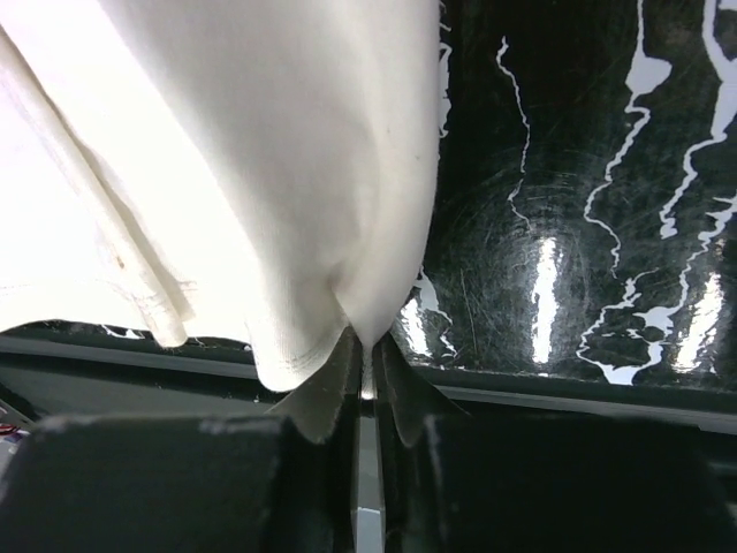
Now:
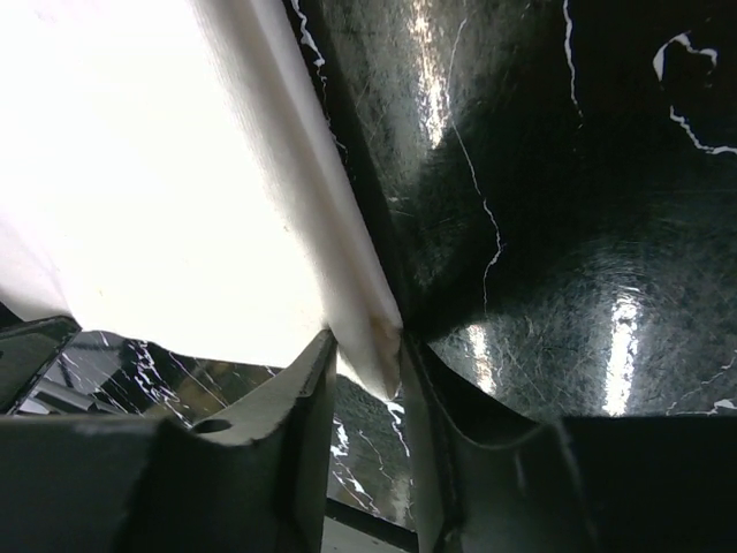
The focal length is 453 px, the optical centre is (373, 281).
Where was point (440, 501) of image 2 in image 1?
on the gripper
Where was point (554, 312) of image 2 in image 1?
moved
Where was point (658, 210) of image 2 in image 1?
moved
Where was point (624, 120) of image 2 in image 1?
moved
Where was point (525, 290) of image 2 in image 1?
moved
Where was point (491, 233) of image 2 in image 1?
moved
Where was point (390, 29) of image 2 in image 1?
out of view
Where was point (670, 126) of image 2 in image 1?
moved
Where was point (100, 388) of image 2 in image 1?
out of view
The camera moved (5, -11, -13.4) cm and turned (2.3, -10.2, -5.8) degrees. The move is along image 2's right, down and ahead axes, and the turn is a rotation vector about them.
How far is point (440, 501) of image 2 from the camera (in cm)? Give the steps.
Same point in image 1: it moves with the camera, so can't triangulate
Estimated depth ~ 6.9 cm
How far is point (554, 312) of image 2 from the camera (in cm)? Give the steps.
Same point in image 1: it moved, so can't triangulate
Estimated depth ~ 11.5 cm
